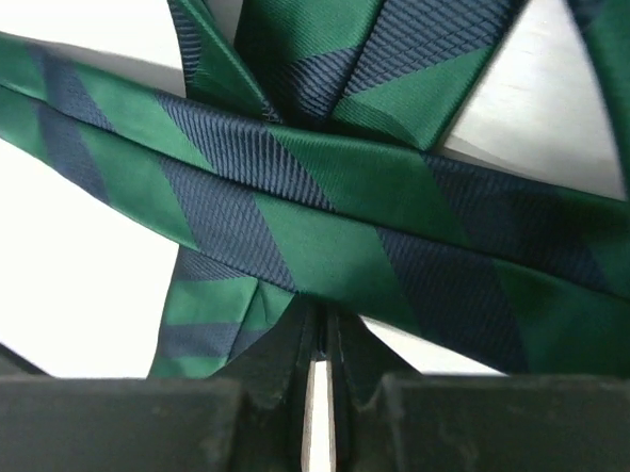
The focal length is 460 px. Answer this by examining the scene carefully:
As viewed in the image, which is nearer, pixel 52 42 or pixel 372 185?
pixel 372 185

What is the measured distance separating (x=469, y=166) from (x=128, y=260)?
0.148m

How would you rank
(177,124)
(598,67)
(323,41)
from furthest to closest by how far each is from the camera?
1. (177,124)
2. (323,41)
3. (598,67)

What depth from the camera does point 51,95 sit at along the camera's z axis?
0.150m

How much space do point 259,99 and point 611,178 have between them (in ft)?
0.267

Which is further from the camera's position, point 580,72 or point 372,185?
point 372,185

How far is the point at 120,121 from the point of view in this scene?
14.2cm

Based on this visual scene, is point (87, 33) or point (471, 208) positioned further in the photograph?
point (87, 33)

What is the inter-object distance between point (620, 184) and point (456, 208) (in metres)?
0.033

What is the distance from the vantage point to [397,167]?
0.107m

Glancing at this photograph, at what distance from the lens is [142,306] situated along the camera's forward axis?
0.692ft

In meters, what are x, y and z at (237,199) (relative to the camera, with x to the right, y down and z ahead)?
(-0.022, -0.010, 0.132)

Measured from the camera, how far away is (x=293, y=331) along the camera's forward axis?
0.102m

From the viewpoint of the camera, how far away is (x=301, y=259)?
131 mm

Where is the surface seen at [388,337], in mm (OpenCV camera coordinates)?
(23, 32, 144)

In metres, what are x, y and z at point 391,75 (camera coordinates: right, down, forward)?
(0.017, -0.035, 0.100)

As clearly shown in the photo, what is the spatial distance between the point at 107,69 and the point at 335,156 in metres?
0.077

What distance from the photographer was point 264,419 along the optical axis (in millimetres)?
45

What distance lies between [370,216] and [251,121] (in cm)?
3.9

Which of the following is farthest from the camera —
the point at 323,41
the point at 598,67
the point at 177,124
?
the point at 177,124

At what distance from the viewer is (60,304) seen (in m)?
0.250

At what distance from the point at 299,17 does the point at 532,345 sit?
96mm

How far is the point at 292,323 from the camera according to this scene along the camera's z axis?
0.352ft
